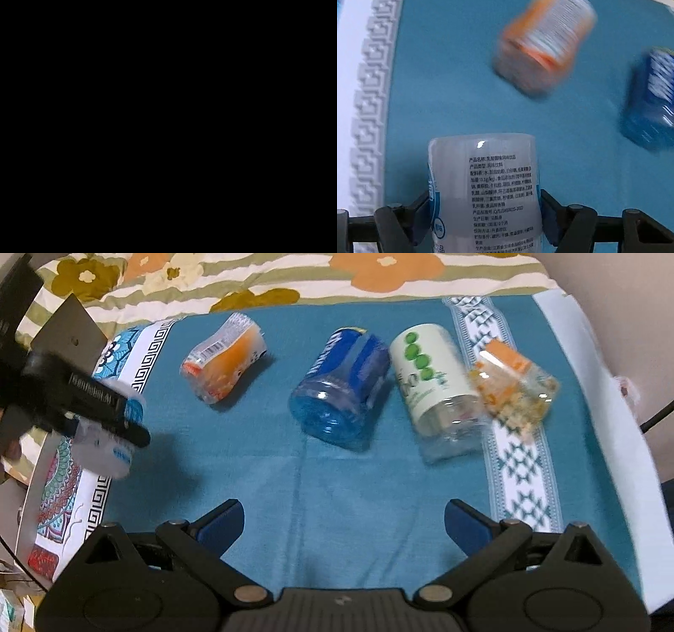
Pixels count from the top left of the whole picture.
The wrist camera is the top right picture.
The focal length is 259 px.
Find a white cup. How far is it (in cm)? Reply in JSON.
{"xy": [484, 201], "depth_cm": 10.6}
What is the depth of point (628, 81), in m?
0.254
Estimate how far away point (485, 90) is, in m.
0.224
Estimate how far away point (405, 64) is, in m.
0.214
